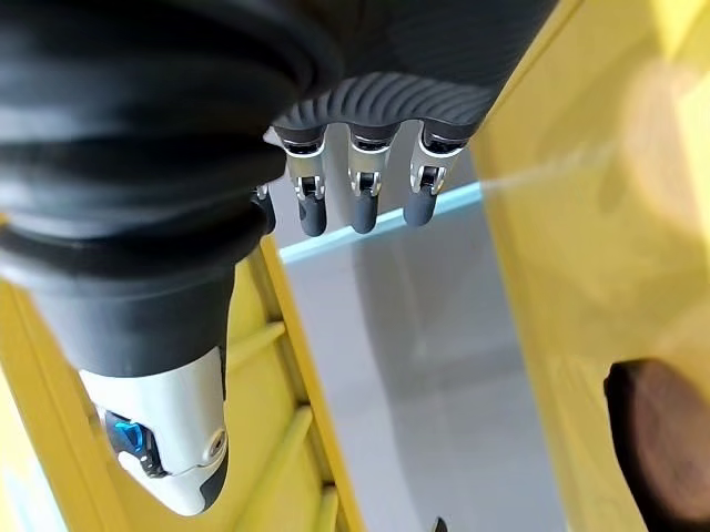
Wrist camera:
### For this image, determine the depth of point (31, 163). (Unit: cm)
4.7 cm

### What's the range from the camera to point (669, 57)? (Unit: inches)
7.1 in

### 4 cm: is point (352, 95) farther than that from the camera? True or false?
True

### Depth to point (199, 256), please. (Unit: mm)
61 mm

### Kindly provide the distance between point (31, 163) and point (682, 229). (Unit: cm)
29.6 cm

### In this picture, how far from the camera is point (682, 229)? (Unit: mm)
208 mm

